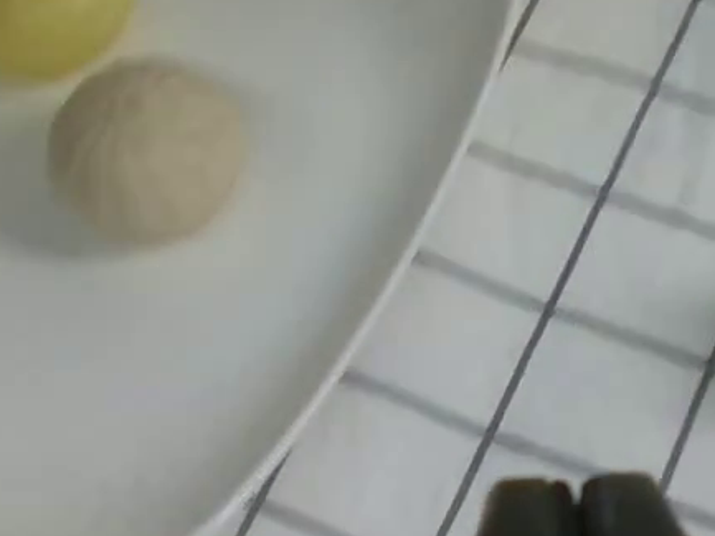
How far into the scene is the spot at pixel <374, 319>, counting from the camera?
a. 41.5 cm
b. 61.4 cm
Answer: a
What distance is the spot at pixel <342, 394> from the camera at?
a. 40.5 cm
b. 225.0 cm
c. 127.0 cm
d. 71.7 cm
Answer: a
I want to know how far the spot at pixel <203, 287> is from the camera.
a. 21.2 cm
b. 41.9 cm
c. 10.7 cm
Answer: b
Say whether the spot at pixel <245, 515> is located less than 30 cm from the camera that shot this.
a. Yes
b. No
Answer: b
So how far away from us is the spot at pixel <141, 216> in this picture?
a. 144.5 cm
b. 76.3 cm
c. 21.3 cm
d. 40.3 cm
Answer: d
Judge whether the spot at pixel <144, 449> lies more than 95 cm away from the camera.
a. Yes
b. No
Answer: b
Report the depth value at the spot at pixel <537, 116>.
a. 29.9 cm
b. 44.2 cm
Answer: b
